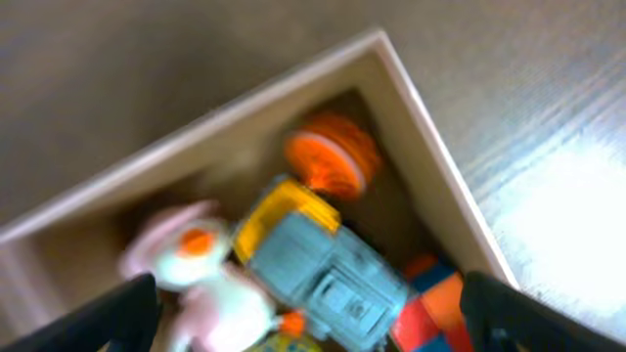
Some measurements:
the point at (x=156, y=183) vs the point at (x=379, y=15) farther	the point at (x=379, y=15)
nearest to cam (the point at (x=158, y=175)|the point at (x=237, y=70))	the point at (x=158, y=175)
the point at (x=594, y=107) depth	8.8 inches
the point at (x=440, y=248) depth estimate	8.1 inches
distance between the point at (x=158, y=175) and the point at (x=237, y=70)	4.0 inches
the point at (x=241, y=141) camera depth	7.9 inches
